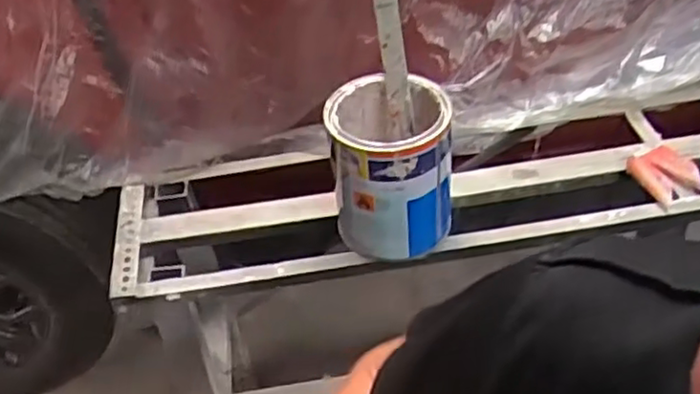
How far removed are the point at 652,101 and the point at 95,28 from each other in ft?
2.729

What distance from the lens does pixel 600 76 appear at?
3.402 ft

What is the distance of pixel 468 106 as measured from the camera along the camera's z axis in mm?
1043

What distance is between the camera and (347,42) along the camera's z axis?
3.372ft

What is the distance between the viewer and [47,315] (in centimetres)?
147.7

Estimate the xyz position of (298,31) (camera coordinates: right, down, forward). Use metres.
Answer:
(-0.074, -0.242, 1.001)

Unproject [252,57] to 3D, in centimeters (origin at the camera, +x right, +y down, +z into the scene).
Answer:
(-14.6, -21.0, 103.7)

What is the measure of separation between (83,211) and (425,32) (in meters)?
0.745

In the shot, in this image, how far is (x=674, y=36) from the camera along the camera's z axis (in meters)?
1.008

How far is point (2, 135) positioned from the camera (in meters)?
1.058

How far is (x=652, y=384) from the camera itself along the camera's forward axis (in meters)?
0.247

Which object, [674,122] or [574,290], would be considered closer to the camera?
[574,290]

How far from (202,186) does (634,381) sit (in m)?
0.911

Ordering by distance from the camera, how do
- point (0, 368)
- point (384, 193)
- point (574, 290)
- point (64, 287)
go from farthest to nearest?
1. point (0, 368)
2. point (64, 287)
3. point (384, 193)
4. point (574, 290)

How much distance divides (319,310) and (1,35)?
2.924ft

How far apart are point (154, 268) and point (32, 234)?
0.458 metres

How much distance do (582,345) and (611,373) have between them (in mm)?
15

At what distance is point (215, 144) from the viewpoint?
3.560 feet

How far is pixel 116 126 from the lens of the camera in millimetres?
1070

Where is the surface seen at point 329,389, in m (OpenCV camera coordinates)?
(-0.037, 0.345, 1.230)

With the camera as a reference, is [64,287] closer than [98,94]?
No

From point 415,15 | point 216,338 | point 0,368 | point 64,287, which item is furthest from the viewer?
point 0,368
